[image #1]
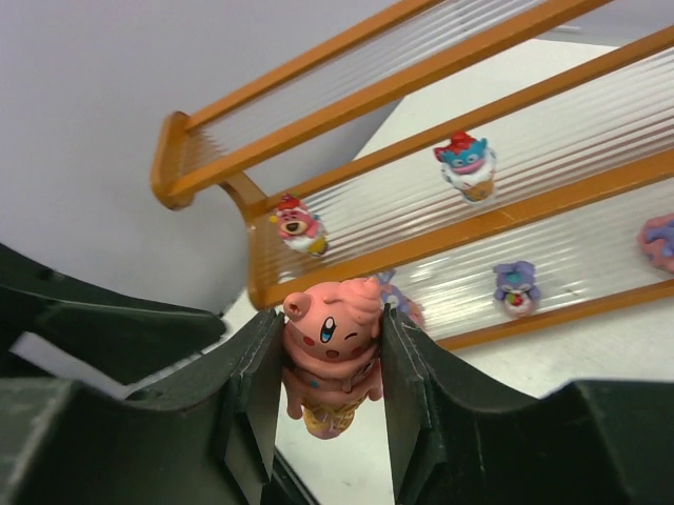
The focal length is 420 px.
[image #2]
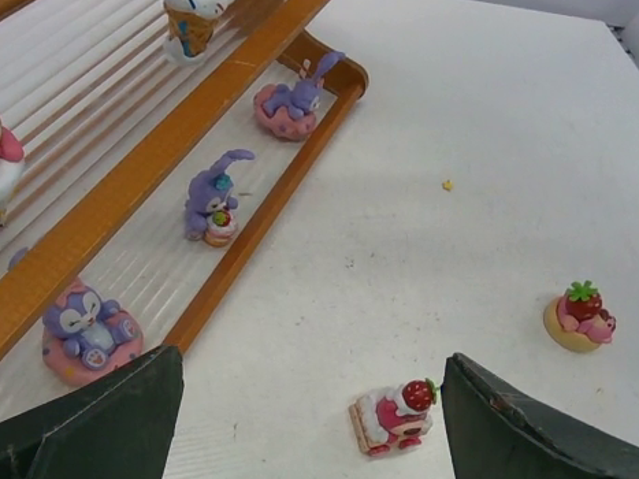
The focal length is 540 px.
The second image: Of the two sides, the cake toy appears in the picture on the right.
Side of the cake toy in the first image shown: right.
